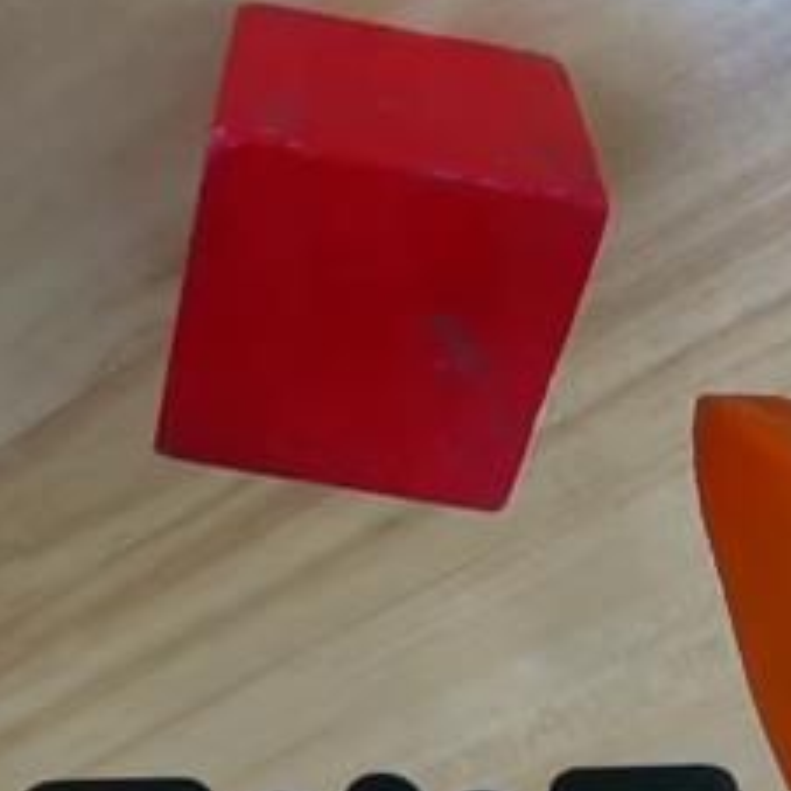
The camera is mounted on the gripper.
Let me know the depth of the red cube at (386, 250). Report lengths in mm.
About 137 millimeters from the camera.

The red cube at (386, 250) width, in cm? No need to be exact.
About 4 centimeters across.

